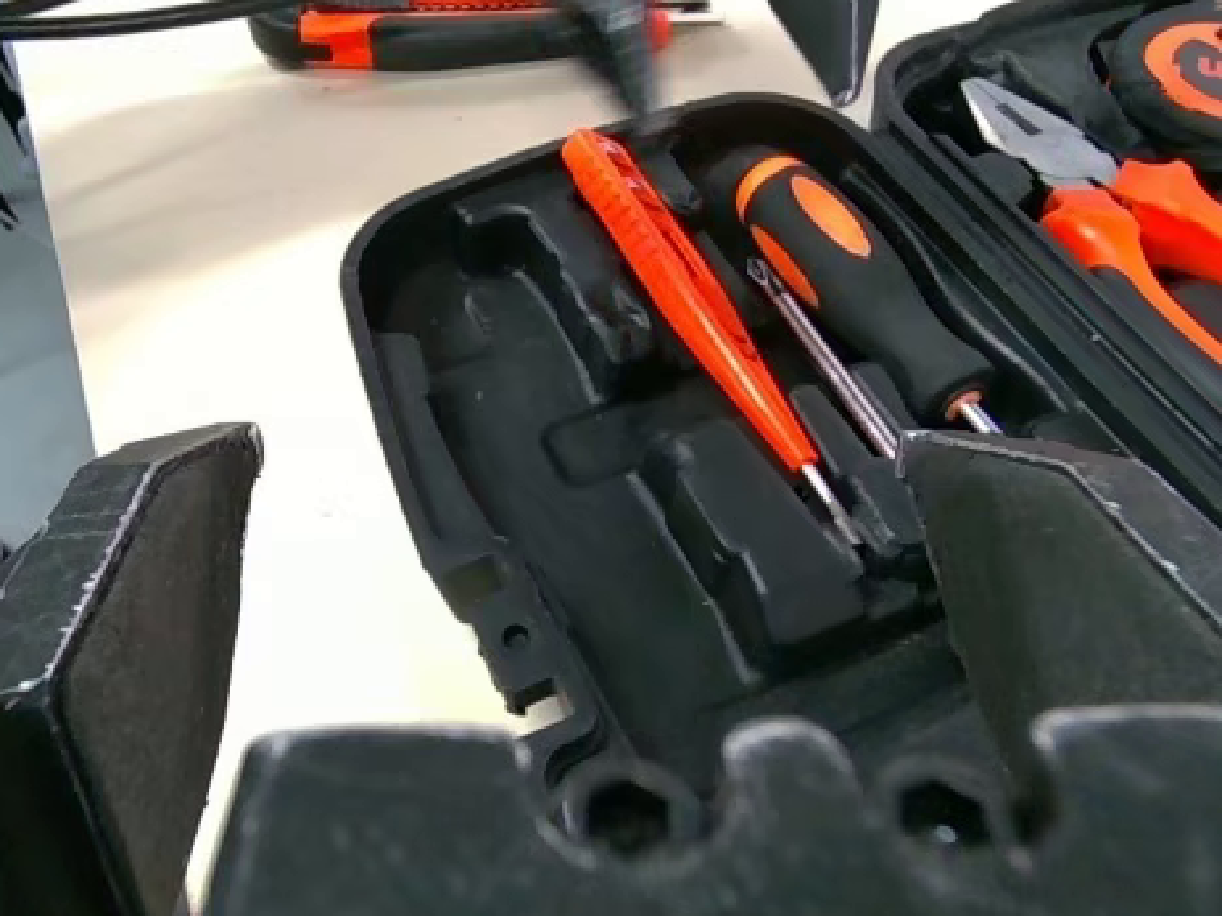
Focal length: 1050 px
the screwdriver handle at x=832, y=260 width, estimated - 2 centimeters
